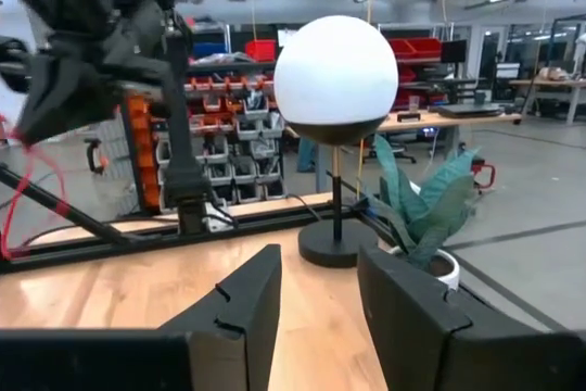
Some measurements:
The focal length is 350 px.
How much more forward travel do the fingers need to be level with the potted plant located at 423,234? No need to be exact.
Estimated 12 in.
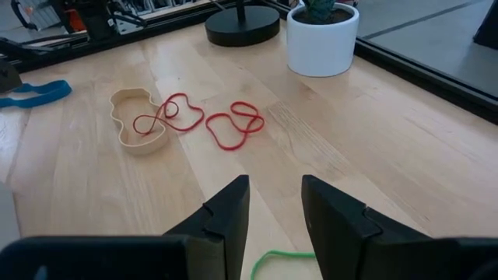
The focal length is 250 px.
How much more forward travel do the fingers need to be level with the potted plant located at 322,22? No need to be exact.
Estimated 11 in.
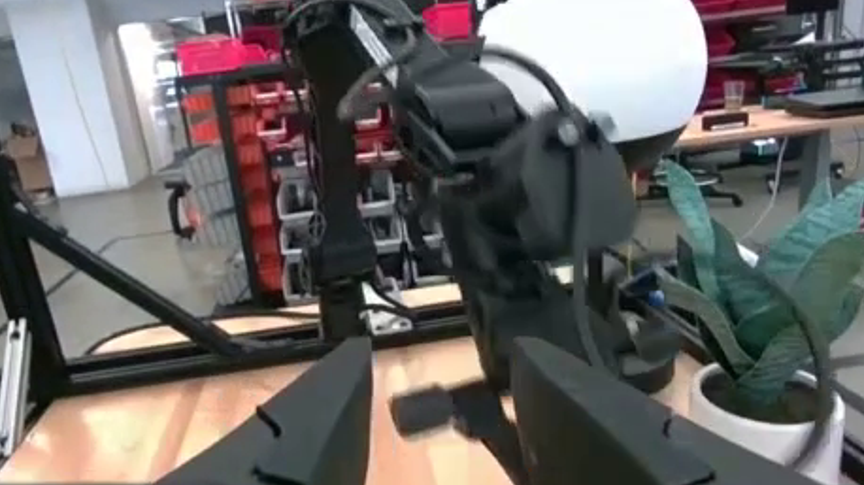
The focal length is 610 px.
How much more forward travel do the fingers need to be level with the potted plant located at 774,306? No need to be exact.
Estimated 10 in.
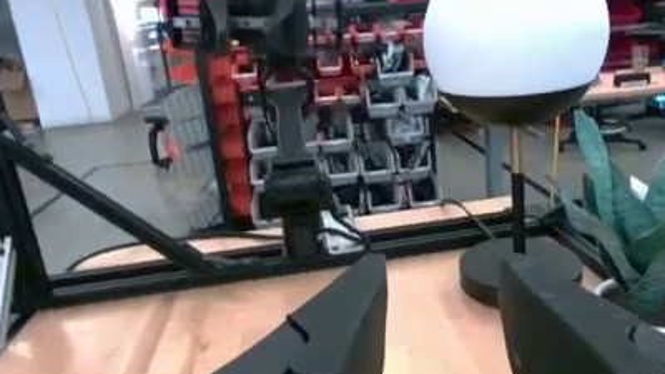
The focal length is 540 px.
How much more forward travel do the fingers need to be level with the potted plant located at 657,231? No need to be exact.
Estimated 11 in.
